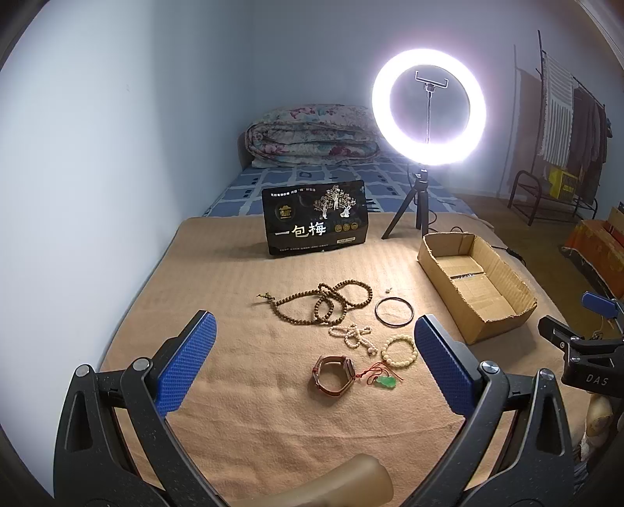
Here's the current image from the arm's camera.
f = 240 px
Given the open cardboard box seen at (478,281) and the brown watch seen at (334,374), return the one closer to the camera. The brown watch.
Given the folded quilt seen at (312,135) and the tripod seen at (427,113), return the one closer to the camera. The tripod.
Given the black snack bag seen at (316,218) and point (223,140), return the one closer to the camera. The black snack bag seen at (316,218).
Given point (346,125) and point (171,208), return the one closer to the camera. Point (171,208).
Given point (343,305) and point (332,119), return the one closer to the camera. Point (343,305).
